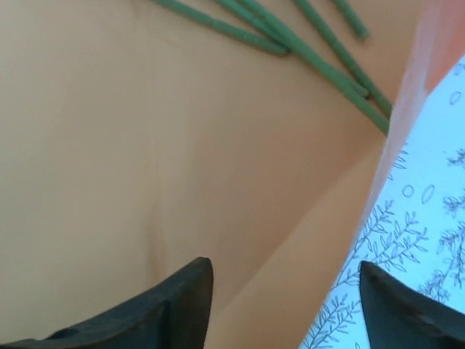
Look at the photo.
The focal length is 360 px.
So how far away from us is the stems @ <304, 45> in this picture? 0.185 metres
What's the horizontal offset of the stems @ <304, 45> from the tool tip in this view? right 0.009 metres
